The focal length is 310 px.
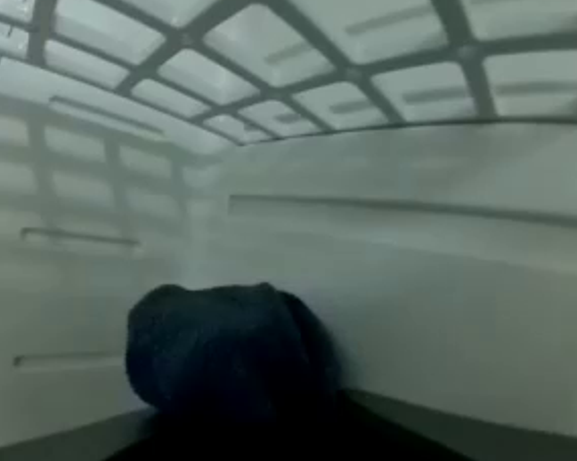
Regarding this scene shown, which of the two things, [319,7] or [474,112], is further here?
[319,7]

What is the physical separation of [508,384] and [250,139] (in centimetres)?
14.1

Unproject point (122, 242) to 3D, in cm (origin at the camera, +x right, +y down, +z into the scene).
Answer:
(-8.0, 0.6, 13.8)

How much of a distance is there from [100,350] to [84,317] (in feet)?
0.06

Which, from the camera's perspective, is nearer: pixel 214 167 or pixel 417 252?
pixel 417 252

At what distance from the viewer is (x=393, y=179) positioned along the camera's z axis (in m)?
0.10

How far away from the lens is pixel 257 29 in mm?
164

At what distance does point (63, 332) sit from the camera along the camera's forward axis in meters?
0.12

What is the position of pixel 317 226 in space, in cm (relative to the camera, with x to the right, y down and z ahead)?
(1.1, -0.2, 11.7)

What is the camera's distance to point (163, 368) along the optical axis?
0.239 ft

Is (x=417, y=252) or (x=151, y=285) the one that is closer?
(x=417, y=252)

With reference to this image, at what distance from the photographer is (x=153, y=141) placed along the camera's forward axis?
146mm

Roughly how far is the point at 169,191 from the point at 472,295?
0.467 ft

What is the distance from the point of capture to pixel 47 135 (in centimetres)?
11.0

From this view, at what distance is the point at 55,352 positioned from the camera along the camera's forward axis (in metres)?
0.12

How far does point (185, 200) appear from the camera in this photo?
0.16 metres

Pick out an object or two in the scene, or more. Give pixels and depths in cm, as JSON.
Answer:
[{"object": "bunched dark cloth", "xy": [226, 342], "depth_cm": 8.0}]

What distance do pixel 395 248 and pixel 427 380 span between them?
4.2 cm
